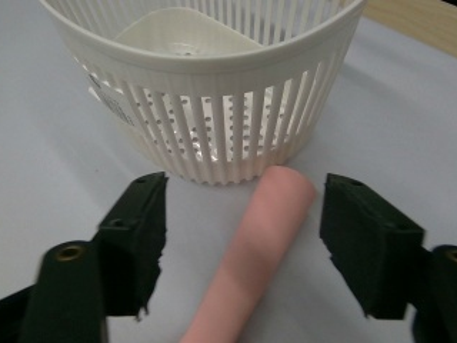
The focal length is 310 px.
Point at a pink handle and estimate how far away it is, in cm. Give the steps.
Location: (284, 193)
Endpoints: (227, 250), (271, 273)
Apparent size = √((271 − 227)² + (273 − 250)²) = 50 px
Physical size ≈ 2.3 cm
Distance from the camera = focal length × physical size / apparent size = 310 × 2.3 / 50 = 14.3 cm
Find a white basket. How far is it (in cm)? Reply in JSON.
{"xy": [213, 70], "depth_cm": 10.4}
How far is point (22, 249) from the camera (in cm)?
17.9
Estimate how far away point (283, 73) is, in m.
0.114
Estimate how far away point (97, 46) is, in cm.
11.1
